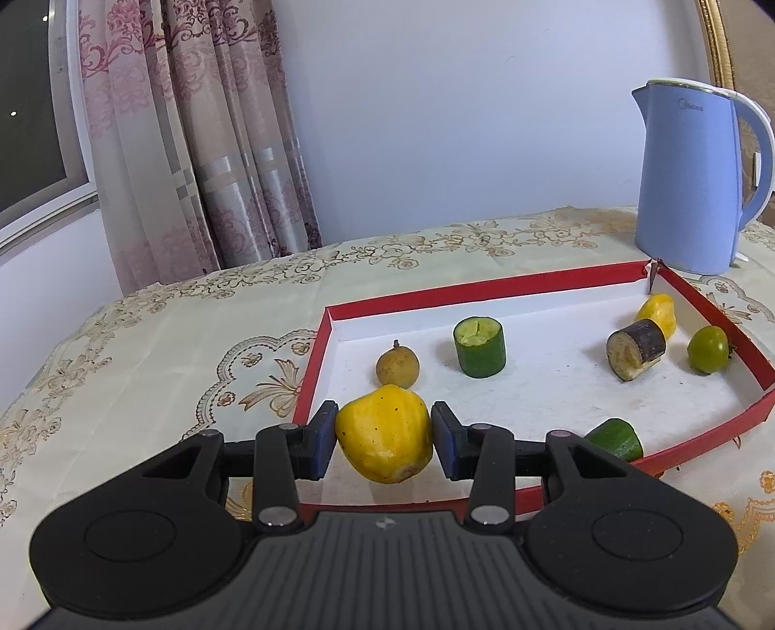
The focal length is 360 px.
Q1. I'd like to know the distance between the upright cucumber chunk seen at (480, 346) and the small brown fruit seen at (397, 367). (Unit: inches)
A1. 2

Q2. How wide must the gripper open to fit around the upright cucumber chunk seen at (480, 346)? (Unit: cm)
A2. 3

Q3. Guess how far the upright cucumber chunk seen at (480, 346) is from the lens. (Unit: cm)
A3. 23

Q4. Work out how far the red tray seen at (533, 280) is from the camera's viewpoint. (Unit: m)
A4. 0.29

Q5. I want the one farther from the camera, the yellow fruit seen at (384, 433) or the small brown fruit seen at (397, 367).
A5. small brown fruit

